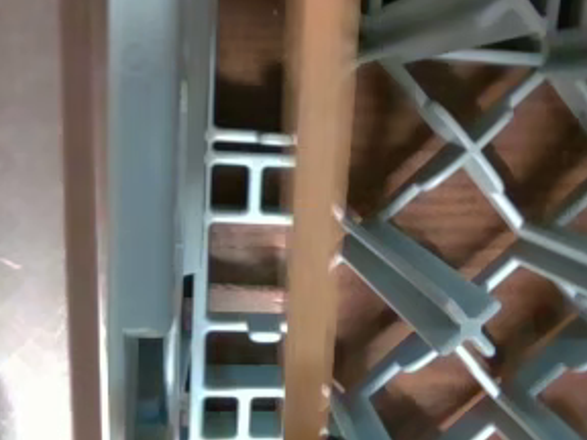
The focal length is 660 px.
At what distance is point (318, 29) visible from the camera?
0.252 ft

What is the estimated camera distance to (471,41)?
0.397 ft

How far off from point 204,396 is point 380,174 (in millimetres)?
83

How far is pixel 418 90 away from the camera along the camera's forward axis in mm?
185

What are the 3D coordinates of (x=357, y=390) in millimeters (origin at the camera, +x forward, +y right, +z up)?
(198, 19, -52)

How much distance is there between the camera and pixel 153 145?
9.3cm

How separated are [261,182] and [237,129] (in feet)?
0.063

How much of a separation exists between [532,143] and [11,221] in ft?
0.511

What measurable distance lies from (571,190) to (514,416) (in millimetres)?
72

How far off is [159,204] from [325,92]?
0.031 meters

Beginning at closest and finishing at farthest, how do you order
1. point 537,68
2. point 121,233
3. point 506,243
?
point 121,233, point 537,68, point 506,243

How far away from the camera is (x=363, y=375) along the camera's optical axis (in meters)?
0.206

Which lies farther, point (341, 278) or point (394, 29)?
point (341, 278)

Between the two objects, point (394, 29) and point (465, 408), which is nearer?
point (394, 29)

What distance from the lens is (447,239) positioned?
0.676ft

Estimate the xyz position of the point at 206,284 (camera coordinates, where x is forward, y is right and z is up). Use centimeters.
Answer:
(19.3, -2.5, -1.9)

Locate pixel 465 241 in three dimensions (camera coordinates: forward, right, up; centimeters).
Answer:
(20.7, 5.3, -0.7)

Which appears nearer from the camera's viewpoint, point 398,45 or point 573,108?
point 398,45

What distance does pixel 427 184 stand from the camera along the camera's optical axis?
18.5cm

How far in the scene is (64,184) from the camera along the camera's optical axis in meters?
0.186

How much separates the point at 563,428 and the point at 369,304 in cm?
6.5

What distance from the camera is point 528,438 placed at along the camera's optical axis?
0.617 feet

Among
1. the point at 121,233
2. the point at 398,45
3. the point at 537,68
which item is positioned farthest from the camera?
the point at 537,68
